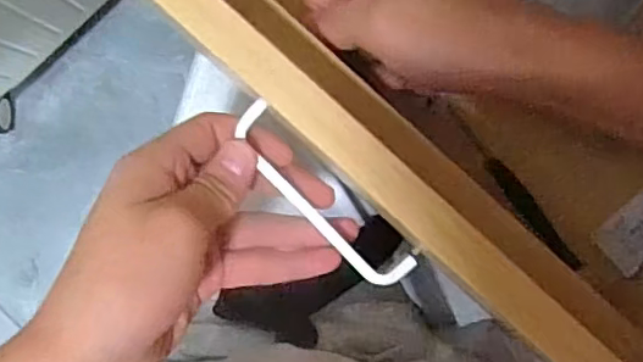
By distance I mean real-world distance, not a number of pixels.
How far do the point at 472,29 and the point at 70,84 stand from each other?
0.792 meters

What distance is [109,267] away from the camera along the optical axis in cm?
25.8

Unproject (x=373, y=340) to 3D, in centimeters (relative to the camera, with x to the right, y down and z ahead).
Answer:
(3.2, 9.8, 44.2)

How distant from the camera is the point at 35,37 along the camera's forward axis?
781mm

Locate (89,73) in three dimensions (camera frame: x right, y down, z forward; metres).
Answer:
(-0.319, -0.148, 0.942)

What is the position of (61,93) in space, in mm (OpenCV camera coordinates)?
(-357, -121, 941)

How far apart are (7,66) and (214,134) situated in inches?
23.40

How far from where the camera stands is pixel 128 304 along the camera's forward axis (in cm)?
26.0

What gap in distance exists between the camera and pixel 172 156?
29.7cm

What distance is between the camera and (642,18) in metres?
0.359

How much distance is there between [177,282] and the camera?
0.896ft

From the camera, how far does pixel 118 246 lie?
0.260 meters

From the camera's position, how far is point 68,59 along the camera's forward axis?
93.4 cm

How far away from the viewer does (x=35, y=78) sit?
931mm
